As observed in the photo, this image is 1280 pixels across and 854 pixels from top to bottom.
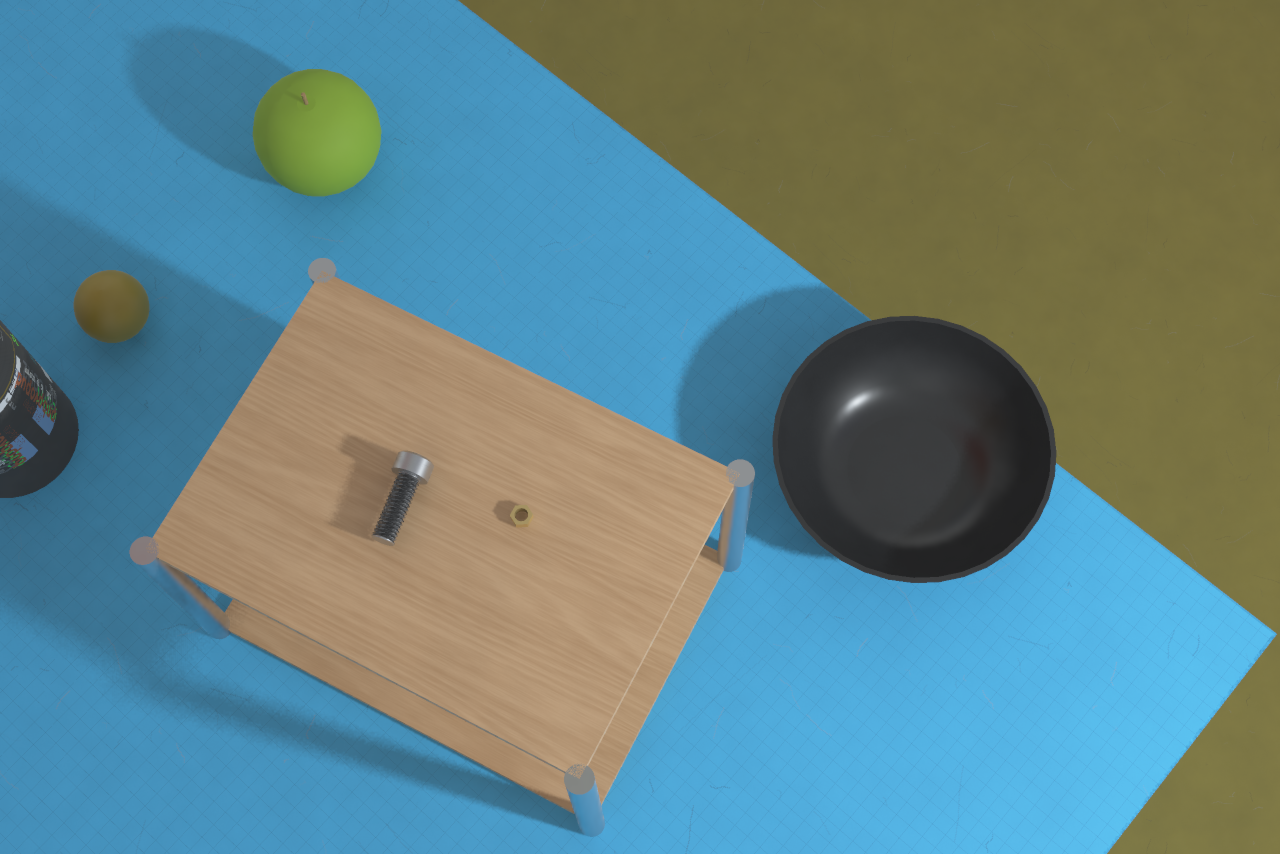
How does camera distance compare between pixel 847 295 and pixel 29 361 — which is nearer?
pixel 29 361

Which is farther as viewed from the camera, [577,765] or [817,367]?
[817,367]

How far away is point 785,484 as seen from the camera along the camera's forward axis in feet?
3.209

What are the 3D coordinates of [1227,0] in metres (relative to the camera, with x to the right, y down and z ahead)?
(0.631, -0.458, 1.913)

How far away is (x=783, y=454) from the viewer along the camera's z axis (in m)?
0.991

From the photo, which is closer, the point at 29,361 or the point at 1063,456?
the point at 29,361

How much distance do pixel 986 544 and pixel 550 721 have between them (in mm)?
292

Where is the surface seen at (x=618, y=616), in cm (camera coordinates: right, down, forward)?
(-1.0, 8.9, 83.9)

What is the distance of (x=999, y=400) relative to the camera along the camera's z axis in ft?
3.328

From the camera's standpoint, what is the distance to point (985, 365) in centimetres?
101.3

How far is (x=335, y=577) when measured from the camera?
0.847m

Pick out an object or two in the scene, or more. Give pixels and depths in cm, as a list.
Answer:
- ball (111, 306): 102.3 cm
- nut (520, 509): 85.4 cm

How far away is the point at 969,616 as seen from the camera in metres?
0.997

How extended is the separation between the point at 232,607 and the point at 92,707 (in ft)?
0.305

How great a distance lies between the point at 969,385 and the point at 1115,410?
0.784 metres

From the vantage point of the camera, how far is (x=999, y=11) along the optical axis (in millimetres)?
1911

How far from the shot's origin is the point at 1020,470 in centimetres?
100.1

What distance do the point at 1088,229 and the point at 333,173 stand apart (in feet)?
3.309
